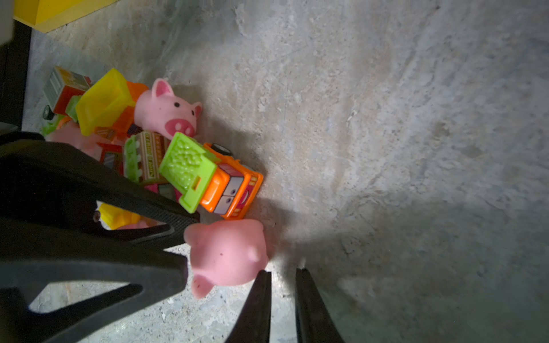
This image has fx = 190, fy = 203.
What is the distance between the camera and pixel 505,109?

7.4 cm

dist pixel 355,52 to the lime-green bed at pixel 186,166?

10.0 cm

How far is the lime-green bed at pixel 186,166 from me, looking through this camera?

9.8 cm

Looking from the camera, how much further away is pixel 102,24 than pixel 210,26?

6.3 cm

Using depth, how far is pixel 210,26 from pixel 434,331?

19.8 cm

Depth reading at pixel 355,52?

9.6 cm

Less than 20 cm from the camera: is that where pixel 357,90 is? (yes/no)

yes

